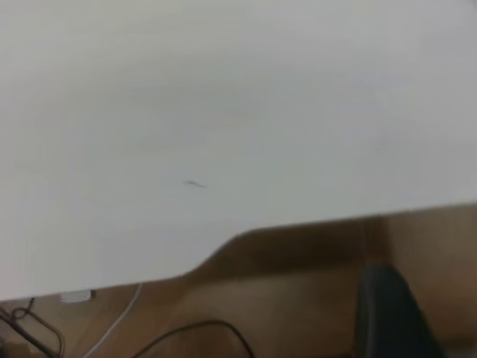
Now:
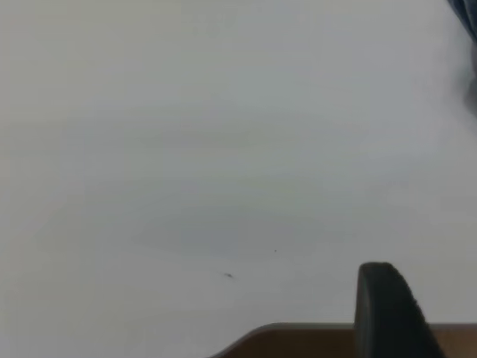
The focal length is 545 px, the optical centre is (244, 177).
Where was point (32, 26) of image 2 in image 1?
out of view
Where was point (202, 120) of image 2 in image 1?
[137, 18]
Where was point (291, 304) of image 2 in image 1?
[264, 212]
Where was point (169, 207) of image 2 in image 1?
[117, 127]
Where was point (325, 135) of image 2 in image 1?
[281, 17]
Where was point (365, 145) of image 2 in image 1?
[326, 24]
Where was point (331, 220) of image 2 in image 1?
[296, 116]
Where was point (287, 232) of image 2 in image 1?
[251, 136]
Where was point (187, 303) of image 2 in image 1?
[155, 226]
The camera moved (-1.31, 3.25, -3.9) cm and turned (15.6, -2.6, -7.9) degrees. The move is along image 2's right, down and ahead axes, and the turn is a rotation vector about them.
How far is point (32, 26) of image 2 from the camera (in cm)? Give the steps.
Match in image 1: out of view, so can't triangulate
Estimated depth ≈ 44.0 cm
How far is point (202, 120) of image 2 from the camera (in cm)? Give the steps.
Match in image 1: (137, 18)
Lens distortion: small
Corrected for the turn = (137, 18) rotated by (-15.6, 2.6, 7.9) degrees = (178, 160)
Disparity in y = 160 - 120 = 40 px
Pixels from centre = 160 - 177 = -17 px
Depth = (focal length × move down - pixels from centre × move ahead) / disparity = (545 × 3.25 - (-17) × (-3.9)) / 40 = (1771.25 - 66.3) / 40 = 1704.95 / 40 = 42.6 cm
